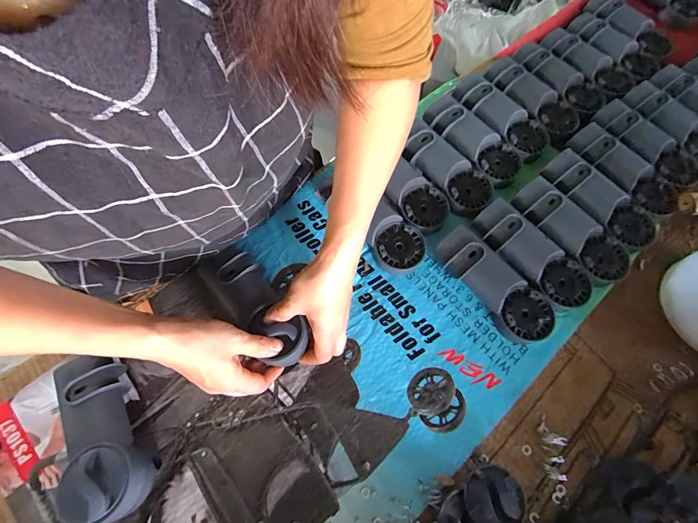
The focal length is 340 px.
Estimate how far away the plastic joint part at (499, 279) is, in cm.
41.6
